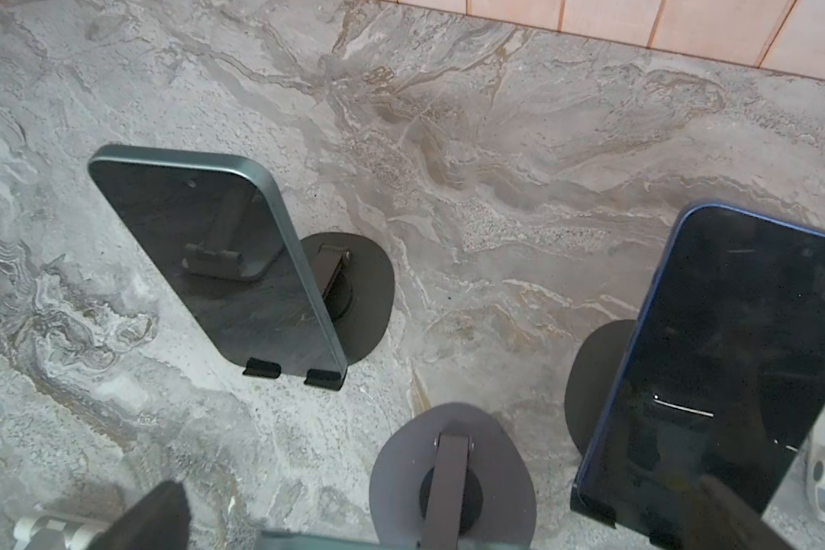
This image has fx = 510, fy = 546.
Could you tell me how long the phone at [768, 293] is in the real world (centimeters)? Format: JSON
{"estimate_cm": 15}

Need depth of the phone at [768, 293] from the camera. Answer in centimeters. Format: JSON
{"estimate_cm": 19}

